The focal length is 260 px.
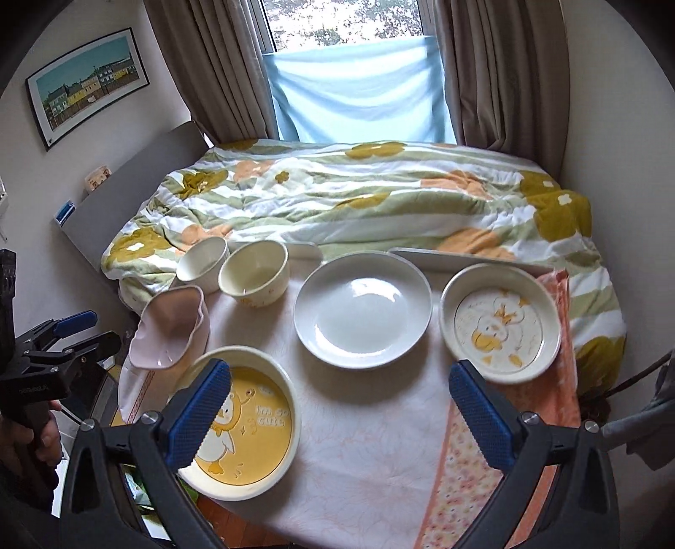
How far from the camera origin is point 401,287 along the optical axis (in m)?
0.368

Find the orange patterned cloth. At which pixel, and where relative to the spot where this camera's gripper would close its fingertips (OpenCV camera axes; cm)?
[477,486], offset (14.9, 17.6, 5.6)

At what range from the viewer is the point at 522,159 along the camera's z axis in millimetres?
872

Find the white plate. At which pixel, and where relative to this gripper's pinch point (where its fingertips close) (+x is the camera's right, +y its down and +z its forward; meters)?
(363, 309), offset (0.034, -0.007, 0.231)

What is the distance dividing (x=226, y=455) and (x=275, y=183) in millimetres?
1017

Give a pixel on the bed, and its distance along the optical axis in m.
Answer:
(379, 199), 0.699 m

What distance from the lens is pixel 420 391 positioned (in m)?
0.275

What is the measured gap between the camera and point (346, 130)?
129.5 cm

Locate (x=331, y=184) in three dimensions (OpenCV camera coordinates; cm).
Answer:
(-2.4, -39.7, 93.6)

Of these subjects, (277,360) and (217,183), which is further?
(217,183)

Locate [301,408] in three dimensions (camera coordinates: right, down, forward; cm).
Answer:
(-4.4, 14.6, 29.0)

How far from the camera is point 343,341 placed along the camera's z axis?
337 millimetres

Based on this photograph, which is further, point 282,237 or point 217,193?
point 217,193

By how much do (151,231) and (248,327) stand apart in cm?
89.7

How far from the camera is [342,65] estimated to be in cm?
96.7

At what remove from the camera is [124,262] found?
0.695 meters

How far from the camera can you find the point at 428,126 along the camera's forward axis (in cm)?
115.5

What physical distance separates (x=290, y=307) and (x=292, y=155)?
1.045 m

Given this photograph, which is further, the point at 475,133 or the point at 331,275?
the point at 475,133

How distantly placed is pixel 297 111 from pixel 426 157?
862 mm
